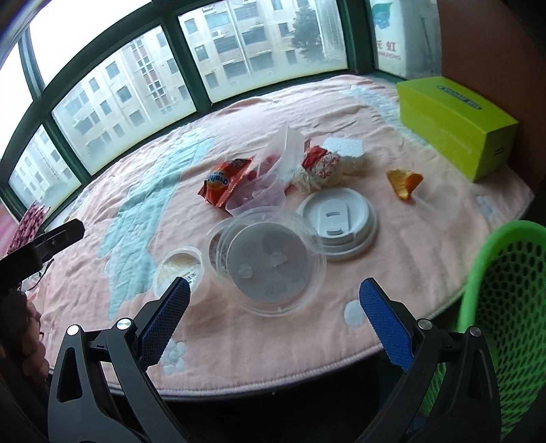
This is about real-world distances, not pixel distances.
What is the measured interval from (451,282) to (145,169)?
0.64 metres

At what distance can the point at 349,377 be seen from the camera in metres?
0.14

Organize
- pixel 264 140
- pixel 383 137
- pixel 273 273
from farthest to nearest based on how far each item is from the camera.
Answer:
1. pixel 264 140
2. pixel 383 137
3. pixel 273 273

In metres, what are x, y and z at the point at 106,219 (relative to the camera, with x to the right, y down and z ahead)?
(-0.394, -0.001, 0.375)

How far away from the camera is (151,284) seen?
229 mm

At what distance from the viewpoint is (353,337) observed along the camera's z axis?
0.470ft

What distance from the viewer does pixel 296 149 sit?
0.23 metres

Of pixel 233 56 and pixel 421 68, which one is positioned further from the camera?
pixel 421 68

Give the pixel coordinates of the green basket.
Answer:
[505, 307]

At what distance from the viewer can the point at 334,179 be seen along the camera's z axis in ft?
0.76

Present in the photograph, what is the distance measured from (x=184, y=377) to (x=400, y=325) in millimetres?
195

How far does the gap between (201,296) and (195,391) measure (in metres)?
0.10

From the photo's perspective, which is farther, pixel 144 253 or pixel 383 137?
pixel 383 137

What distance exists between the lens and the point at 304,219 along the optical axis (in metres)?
0.21

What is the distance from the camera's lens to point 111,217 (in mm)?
372

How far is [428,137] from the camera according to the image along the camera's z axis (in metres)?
0.27

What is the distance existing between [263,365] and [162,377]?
0.11 meters

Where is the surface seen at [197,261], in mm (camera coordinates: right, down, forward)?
(-79, 42, 202)
